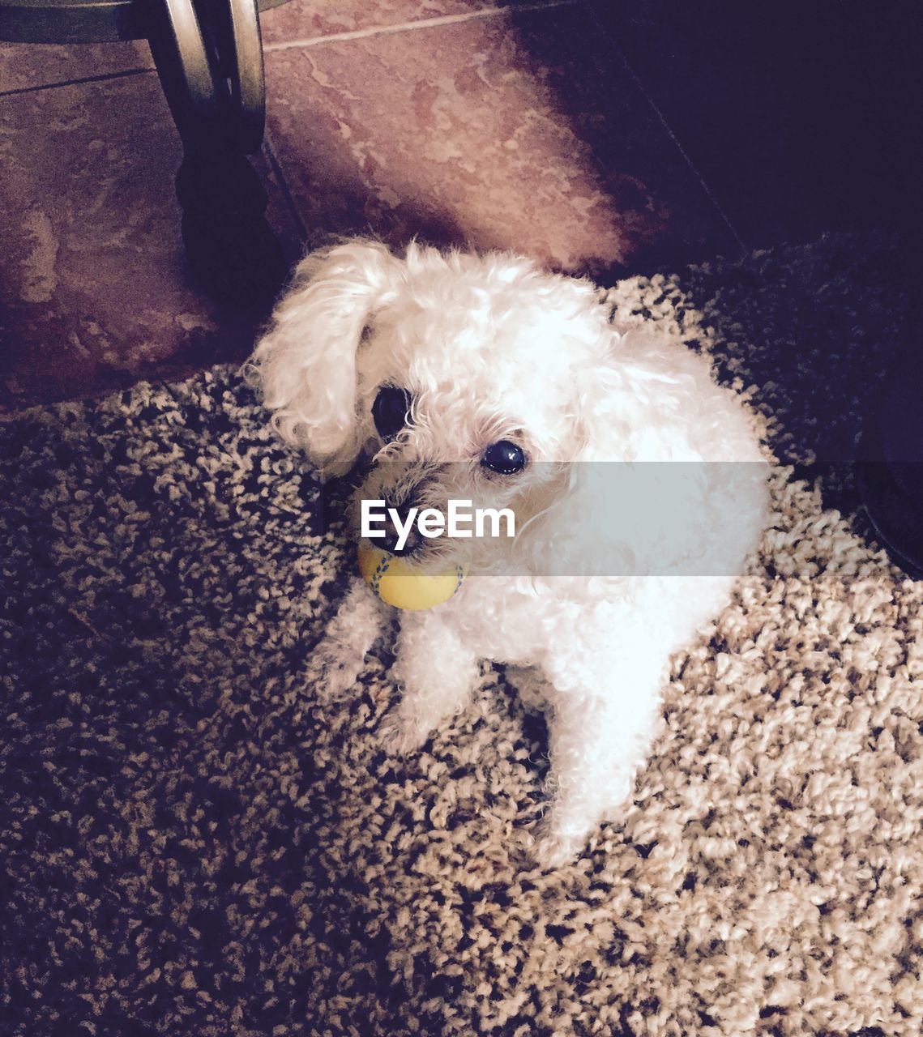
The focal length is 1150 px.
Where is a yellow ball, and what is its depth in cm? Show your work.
Pixel: (407, 580)
Endpoints: (359, 566), (453, 593)
Size in pixels = √((453 - 359)² + (593 - 566)²) = 98 px
Real size ≈ 4.8 cm
Distance from the camera = focal length · real size / size in pixels = 1150 · 4.8 / 98 = 56.3 cm
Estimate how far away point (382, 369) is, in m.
0.563
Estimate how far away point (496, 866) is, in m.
0.606
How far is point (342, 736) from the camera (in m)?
0.637
